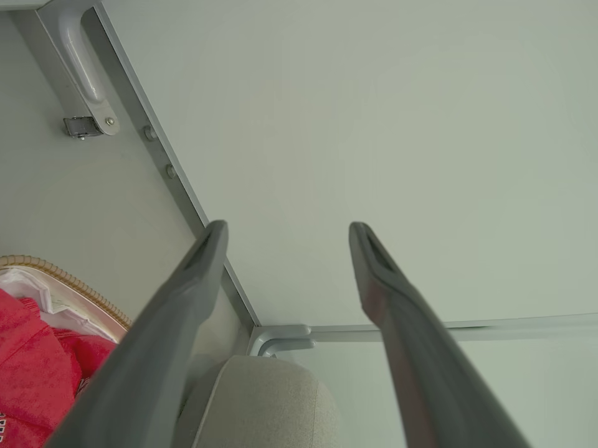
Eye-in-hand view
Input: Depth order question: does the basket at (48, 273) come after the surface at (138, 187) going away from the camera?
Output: No
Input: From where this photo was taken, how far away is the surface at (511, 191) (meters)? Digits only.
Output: 0.601
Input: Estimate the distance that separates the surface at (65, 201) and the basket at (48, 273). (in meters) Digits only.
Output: 0.223
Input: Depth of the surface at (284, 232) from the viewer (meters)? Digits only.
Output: 0.744
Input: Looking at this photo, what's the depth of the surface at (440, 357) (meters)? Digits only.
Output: 0.066
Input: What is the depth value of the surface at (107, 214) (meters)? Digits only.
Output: 0.564
